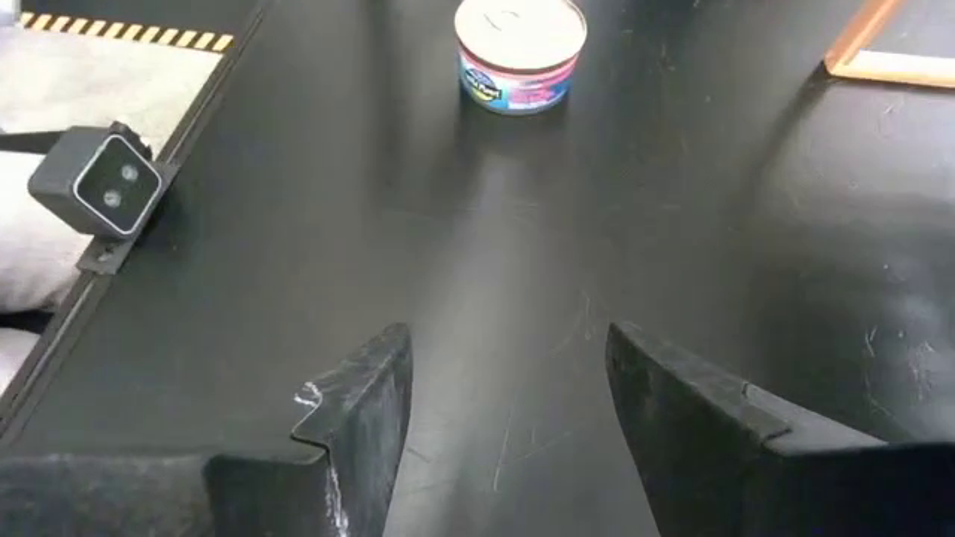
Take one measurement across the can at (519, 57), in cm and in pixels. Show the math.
Actual size ≈ 7.5 cm
Edges: (460, 57), (576, 57)
Size in the image = 576 − 460 = 116 px
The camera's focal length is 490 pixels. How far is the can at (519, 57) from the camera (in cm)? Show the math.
Distance from the camera = focal length × actual size ÷ size in the image = 490 × 7.5 ÷ 116 = 31.7 cm
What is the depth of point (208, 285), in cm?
27.1
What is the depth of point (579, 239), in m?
0.29
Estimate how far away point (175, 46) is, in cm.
159.2
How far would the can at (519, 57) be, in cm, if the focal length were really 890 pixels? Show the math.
Distance from the camera = focal length × actual size ÷ size in the image = 890 × 7.5 ÷ 116 = 57.5 cm
